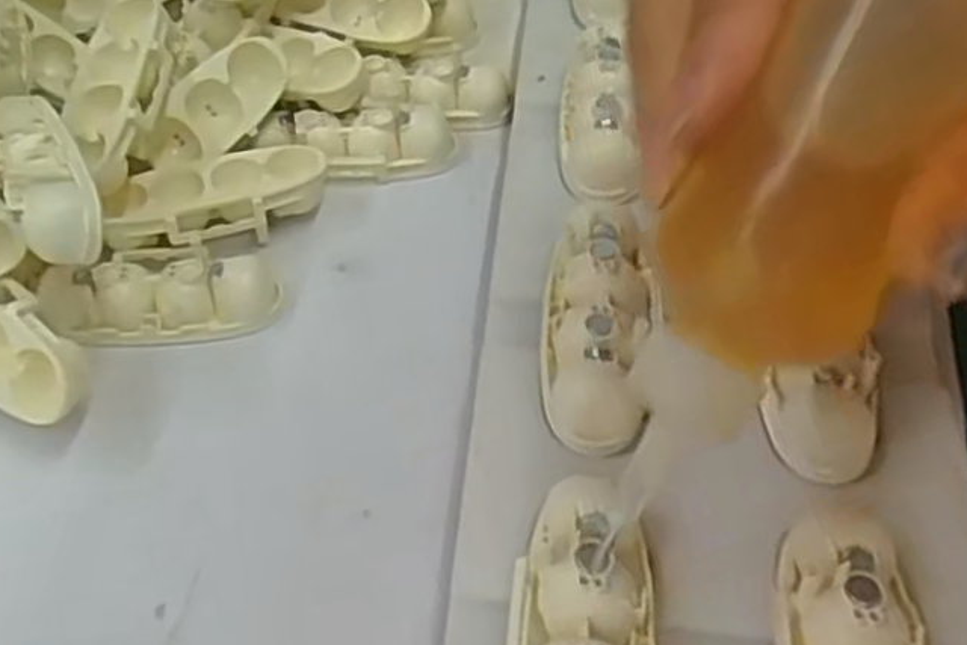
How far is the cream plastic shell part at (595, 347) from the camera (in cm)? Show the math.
Opposite edges: (606, 208), (584, 456)
Real span ≈ 5.5 cm
Span in the image = sqrt((606 - 584)^2 + (456 - 208)^2) = 249 px
Focal length ≈ 1080 px
Depth = focal length * real span / span in the image = 1080 * 5.5 / 249 = 23.9 cm
